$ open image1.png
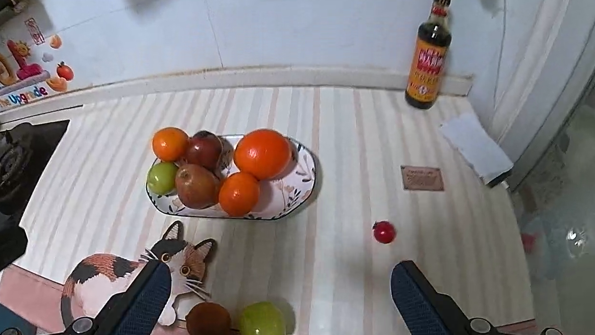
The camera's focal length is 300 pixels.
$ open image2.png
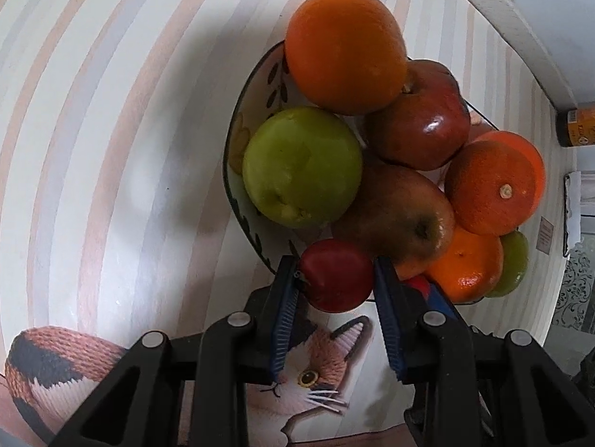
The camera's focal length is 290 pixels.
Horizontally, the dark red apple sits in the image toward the right.
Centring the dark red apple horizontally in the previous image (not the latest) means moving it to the right.
